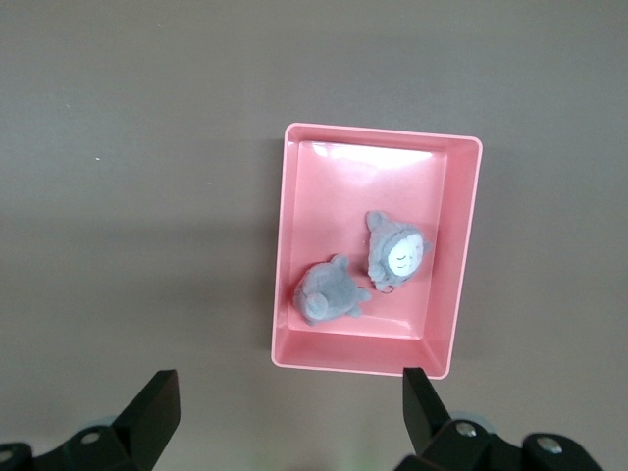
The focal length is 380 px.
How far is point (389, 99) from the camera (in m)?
0.541
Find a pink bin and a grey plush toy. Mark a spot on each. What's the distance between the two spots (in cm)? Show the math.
Pink bin: pixel (343, 172), depth ≈ 56.2 cm
Grey plush toy: pixel (328, 294), depth ≈ 52.6 cm
Offset across the image ≈ 17.7 cm
Depth offset = 56.2 − 52.6 = 3.6 cm
Straight-line distance = √(offset across the image² + depth offset²) = √(17.7² + 3.6²) = 18.1 cm
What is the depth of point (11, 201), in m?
0.584
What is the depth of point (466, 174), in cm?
48.6
